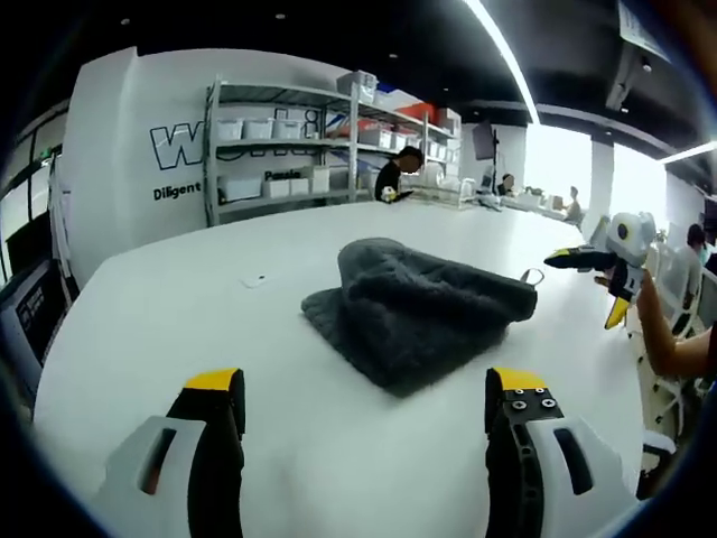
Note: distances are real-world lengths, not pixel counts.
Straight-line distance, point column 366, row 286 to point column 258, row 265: 0.30 meters.
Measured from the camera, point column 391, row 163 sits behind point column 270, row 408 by 1.91 meters.
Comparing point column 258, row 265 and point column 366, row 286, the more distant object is point column 258, row 265.
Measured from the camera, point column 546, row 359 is 0.20 meters away.
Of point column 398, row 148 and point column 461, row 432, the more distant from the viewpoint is point column 398, row 148.
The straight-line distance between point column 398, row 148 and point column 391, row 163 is 1.09 meters.
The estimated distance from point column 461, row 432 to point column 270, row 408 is 0.15 meters.
